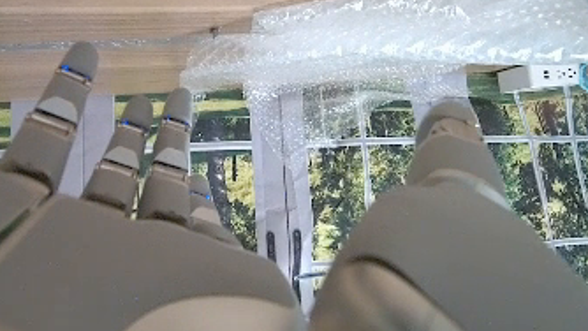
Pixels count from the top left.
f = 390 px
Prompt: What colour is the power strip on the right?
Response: The power strip is white.

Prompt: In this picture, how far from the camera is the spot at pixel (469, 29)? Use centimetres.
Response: 31.4cm

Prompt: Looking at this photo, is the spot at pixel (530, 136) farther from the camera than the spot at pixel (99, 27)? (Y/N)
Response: Y

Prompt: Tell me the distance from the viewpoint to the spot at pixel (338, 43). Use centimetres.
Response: 32.7cm

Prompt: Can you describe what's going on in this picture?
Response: A robot hand with jointed fingers reaches over a surface printed with a scene of white-framed glass doors and greenery. Clear bubble wrap is spread out beyond the fingers, next to a pale wooden surface. A white power strip with a cable sits off to the right.

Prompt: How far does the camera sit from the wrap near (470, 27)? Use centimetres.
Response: 31.4cm

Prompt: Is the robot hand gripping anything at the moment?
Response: Nothing that can be seen

